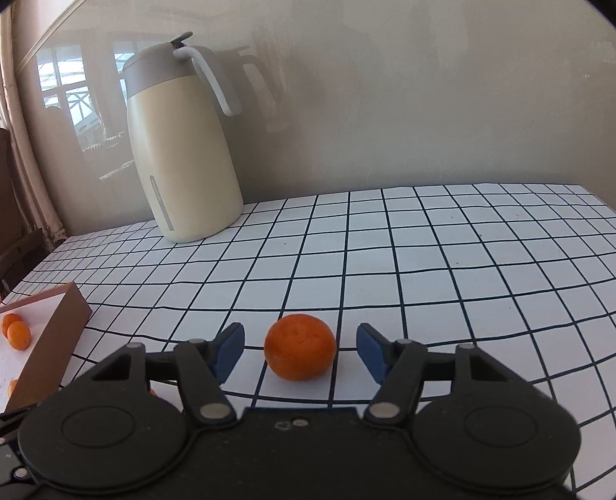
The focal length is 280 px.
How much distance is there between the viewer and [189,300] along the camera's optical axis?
262 mm

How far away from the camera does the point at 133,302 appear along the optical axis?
27.8cm

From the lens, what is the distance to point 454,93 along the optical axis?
31.5 cm

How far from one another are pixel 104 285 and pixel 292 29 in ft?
1.455

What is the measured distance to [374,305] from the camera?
0.693ft

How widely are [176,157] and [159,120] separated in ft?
0.179

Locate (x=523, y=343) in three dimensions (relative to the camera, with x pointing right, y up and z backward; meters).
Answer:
(0.149, -0.055, -0.144)

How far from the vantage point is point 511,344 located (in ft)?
0.484

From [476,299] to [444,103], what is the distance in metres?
0.299

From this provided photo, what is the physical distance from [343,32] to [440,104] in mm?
170

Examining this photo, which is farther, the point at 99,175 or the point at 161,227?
the point at 99,175

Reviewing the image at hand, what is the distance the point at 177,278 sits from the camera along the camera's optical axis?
302 millimetres

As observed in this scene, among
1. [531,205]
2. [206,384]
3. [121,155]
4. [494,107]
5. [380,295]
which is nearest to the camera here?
[206,384]

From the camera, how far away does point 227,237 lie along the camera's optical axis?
0.358 metres

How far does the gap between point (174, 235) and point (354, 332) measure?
0.282 m

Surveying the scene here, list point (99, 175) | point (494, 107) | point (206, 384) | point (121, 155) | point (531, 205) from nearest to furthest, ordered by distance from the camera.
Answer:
1. point (206, 384)
2. point (531, 205)
3. point (494, 107)
4. point (121, 155)
5. point (99, 175)

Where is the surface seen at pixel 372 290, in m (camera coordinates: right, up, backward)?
(0.057, -0.024, -0.226)

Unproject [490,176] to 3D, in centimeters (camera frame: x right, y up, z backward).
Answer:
(29.7, 13.4, -36.7)

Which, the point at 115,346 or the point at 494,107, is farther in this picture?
the point at 494,107

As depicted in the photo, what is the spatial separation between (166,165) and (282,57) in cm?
22.5

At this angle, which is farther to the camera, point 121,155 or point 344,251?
point 121,155

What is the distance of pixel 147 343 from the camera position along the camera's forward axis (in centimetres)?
22.0

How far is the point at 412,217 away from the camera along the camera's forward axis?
310 millimetres
